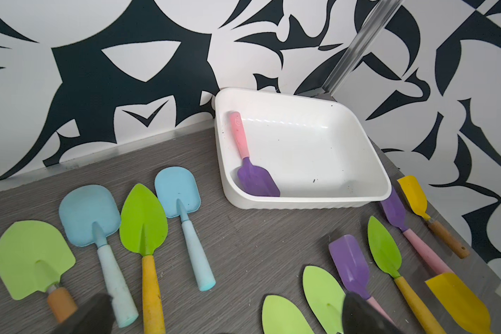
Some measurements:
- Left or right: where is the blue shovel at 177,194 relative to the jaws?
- Left.
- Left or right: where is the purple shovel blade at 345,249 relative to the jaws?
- Right.
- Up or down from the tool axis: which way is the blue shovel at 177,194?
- Down.
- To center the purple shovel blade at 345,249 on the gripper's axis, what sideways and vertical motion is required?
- Right 0.225 m, down 0.220 m.
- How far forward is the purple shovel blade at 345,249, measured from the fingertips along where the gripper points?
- 0.264 m.
